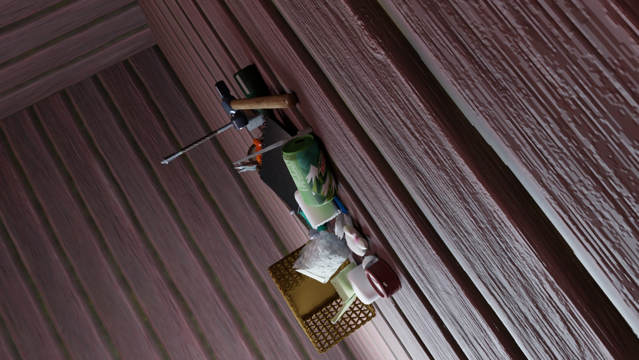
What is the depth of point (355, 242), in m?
1.071
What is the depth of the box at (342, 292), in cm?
124.2
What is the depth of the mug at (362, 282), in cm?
116.8
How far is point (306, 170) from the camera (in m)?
0.963
